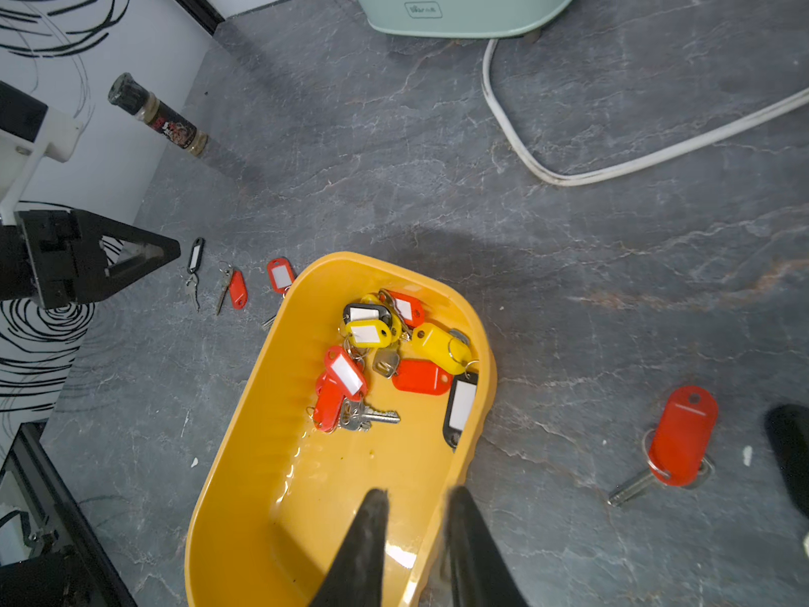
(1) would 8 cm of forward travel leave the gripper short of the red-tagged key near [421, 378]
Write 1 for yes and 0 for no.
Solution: 1
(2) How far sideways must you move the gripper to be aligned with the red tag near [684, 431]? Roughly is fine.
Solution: 13 cm to the right
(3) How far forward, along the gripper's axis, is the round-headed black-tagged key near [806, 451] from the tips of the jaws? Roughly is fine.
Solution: 5 cm
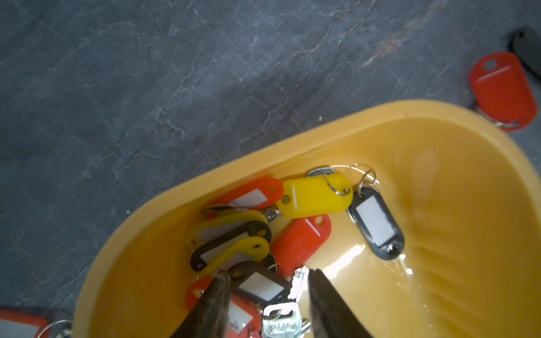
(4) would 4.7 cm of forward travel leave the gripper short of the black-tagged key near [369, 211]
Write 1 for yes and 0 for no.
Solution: 0
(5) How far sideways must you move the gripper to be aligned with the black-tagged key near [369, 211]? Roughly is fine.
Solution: 6 cm to the right
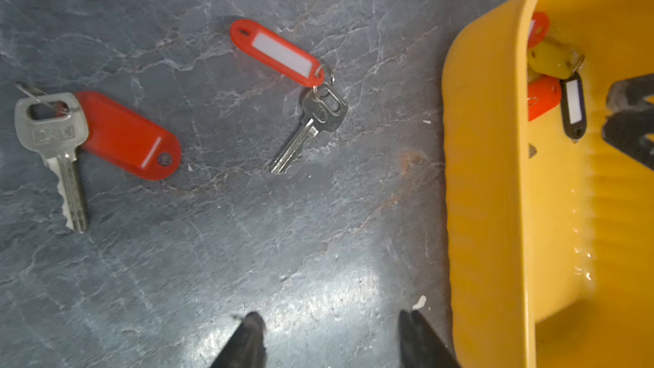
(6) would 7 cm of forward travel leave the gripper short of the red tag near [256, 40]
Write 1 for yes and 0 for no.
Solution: 1
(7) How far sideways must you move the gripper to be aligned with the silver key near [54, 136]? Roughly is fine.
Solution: 11 cm to the left
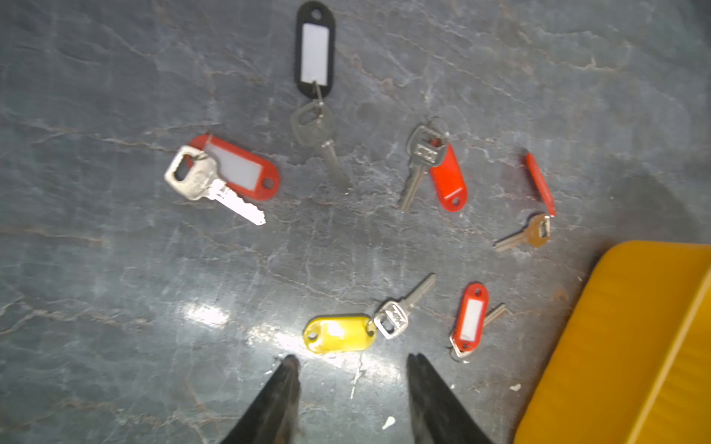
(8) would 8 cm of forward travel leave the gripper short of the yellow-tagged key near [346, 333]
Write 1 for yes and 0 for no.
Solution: 0
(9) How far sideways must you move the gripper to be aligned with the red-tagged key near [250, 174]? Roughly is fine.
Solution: 6 cm to the left
